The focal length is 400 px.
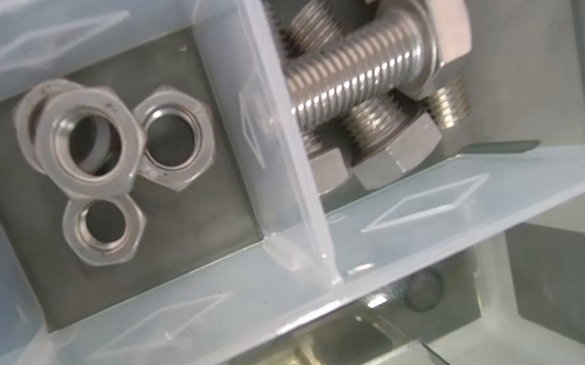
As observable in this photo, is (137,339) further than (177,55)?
No

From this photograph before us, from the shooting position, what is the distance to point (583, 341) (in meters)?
0.128

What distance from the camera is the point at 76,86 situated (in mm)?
98

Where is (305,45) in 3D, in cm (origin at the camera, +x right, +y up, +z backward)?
(0.2, 3.4, -11.7)

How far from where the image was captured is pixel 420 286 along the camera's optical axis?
15.0 centimetres

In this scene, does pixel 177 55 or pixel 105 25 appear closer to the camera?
pixel 105 25

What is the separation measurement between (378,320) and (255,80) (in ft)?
0.331

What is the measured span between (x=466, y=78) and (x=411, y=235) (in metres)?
0.062

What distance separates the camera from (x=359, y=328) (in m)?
0.144

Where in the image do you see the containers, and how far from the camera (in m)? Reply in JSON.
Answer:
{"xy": [60, 39], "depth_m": 0.079}

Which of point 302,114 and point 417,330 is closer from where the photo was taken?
point 302,114

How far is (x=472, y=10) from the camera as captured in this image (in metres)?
0.125

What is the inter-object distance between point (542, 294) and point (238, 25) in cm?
12.1

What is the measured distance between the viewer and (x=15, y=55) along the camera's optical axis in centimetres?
7.6

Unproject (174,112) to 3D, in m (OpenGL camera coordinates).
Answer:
(-0.033, 0.017, -0.110)

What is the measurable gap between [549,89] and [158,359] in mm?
111

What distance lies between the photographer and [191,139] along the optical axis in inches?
4.59

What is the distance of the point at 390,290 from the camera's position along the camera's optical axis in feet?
0.481
